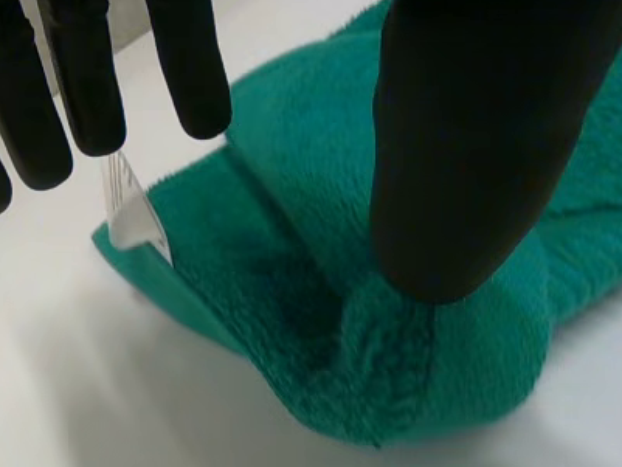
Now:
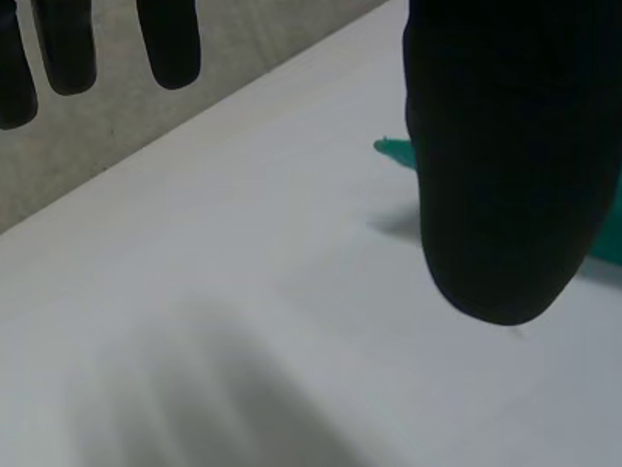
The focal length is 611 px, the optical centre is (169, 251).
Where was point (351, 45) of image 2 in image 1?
out of view
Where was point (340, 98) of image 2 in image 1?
[248, 24]
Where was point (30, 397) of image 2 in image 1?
out of view
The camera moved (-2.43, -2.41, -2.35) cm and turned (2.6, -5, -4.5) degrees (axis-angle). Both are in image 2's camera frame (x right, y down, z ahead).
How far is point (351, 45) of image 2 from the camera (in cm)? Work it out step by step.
In image 1: out of view, so can't triangulate
Depth by eye: about 61.6 cm
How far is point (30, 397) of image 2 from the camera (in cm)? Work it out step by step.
In image 1: out of view, so can't triangulate
Depth by eye: about 34.5 cm
